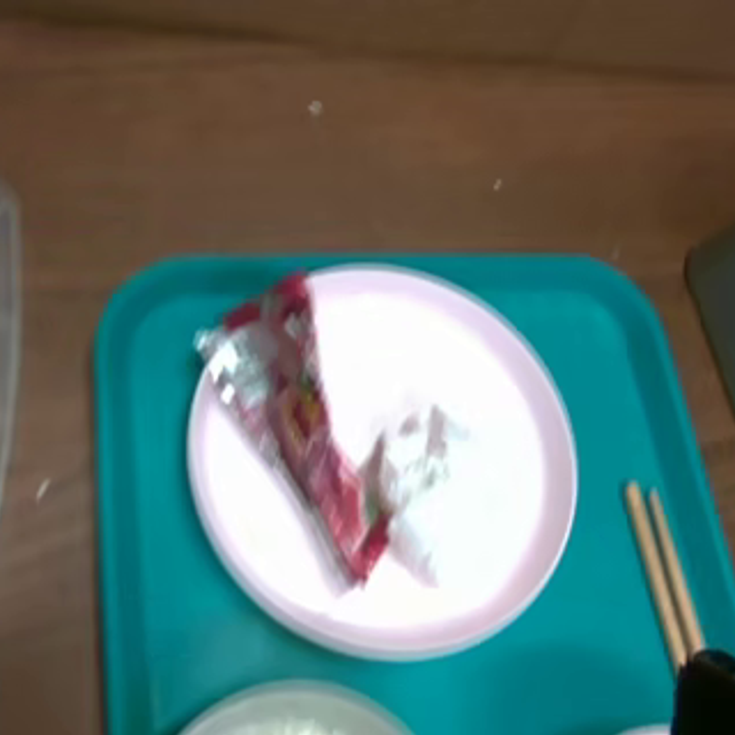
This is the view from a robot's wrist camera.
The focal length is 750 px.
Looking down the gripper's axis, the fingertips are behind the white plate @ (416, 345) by 11.3 inches.
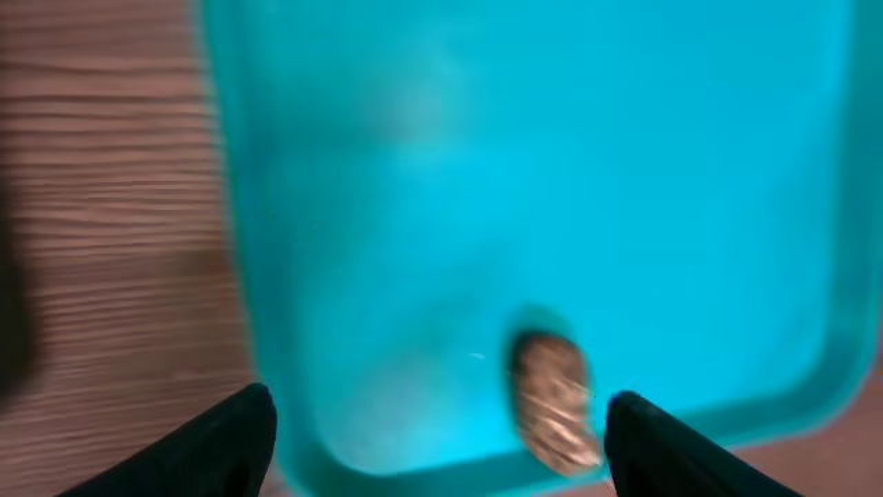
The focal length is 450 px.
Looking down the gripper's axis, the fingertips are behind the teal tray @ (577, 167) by 4.9 inches.
